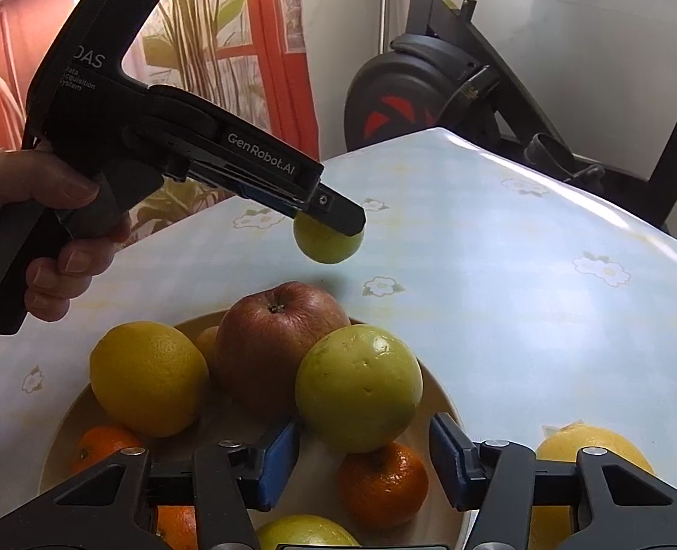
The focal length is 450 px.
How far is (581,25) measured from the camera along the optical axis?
788mm

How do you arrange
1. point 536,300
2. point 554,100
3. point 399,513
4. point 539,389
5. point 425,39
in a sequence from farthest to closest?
1. point 554,100
2. point 425,39
3. point 536,300
4. point 539,389
5. point 399,513

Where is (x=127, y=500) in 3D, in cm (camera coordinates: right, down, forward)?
(-3.8, 3.8, 6.5)

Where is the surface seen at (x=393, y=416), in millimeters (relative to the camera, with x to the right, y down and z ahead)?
(19, 48, 147)

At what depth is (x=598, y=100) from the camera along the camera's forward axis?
0.85 m

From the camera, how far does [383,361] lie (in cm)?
15.1

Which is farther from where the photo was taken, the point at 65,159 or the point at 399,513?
the point at 65,159

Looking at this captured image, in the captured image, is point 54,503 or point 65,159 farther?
point 65,159

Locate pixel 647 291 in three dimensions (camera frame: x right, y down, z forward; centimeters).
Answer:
(21.8, 0.6, 26.2)

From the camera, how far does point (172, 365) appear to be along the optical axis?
18.8cm

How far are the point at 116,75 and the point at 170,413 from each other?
0.505 feet

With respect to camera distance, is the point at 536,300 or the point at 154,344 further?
the point at 536,300

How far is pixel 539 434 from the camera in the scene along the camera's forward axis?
19.0cm

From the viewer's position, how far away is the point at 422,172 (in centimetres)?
43.4

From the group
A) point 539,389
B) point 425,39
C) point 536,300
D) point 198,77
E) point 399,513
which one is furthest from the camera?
point 425,39

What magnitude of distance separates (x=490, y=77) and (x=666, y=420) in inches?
29.05

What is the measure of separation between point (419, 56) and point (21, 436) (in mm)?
925

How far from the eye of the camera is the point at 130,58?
0.56 m

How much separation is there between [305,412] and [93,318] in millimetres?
228

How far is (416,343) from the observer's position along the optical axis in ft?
0.82

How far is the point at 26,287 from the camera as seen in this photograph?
183 mm

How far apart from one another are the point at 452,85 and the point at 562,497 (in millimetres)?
878

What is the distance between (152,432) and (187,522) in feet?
0.21
